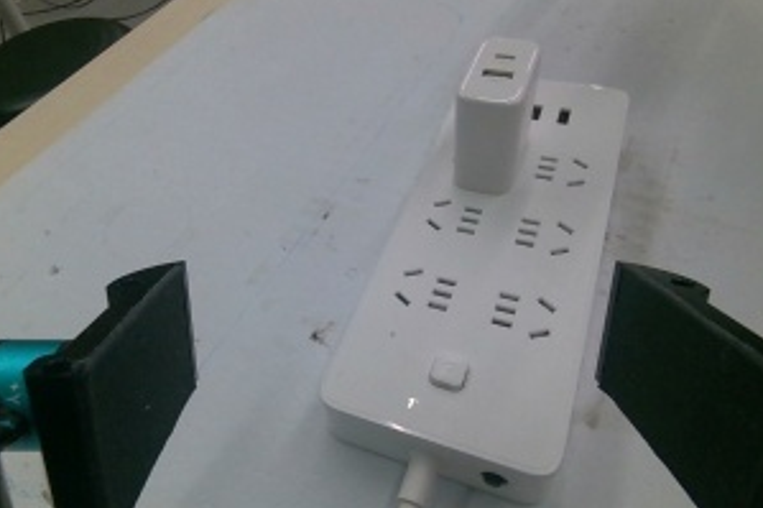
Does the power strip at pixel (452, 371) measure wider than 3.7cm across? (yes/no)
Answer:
yes
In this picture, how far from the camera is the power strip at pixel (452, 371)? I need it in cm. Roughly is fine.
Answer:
approx. 20cm
